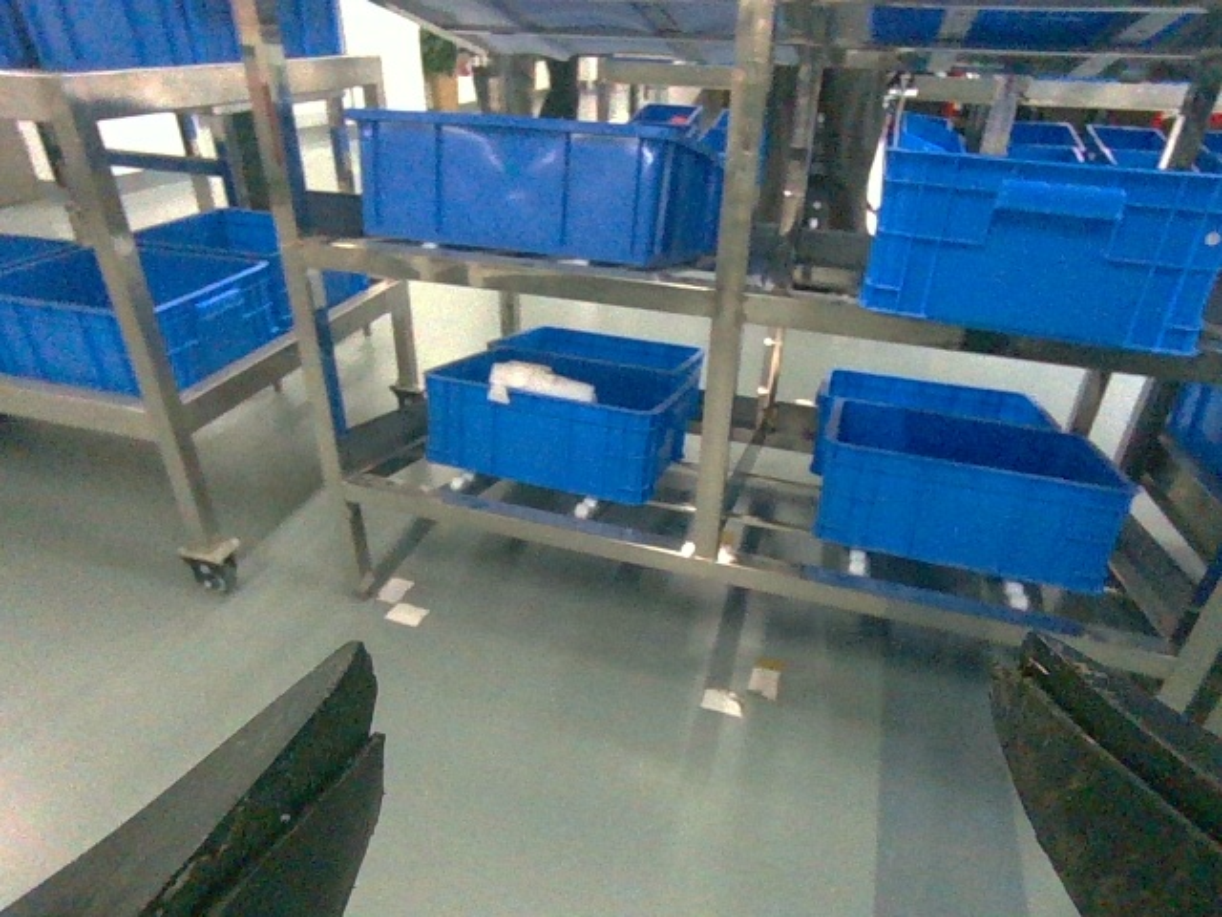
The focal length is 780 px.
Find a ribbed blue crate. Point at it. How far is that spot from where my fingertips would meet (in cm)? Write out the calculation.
Where the fingertips would meet: pixel (697, 654), depth ≈ 10.0 cm
Ribbed blue crate: pixel (604, 449), depth ≈ 127.4 cm
Ahead = object depth - fingertip depth = 127.4 - 10.0 = 117.4 cm
Right of the fingertips ≈ -5.2 cm
Down from the fingertips ≈ -7.3 cm
Total distance = sqrt(ahead^2 + right^2 + down^2) = sqrt(117.4^2 + (-5.2)^2 + (-7.3)^2) = 117.7 cm
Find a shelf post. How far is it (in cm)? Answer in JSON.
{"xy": [745, 151], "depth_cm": 89.3}
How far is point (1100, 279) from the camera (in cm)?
74.6
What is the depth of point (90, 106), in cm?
106.4
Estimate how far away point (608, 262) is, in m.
1.081
